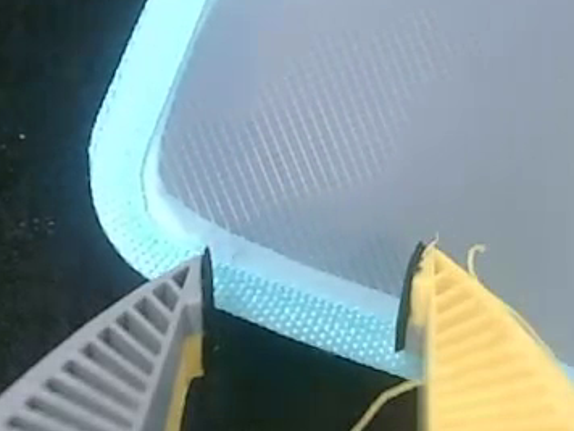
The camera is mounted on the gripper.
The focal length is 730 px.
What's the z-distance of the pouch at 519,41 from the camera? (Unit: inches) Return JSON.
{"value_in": 6.2}
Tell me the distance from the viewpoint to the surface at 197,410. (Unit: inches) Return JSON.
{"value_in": 6.0}
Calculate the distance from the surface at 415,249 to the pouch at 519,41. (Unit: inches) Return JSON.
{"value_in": 2.0}
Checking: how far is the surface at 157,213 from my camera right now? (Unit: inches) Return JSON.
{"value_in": 5.5}
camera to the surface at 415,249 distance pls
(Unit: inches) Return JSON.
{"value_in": 5.9}
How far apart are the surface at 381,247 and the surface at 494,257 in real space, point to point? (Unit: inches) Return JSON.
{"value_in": 1.0}
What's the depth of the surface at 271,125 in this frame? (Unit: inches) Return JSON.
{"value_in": 5.8}
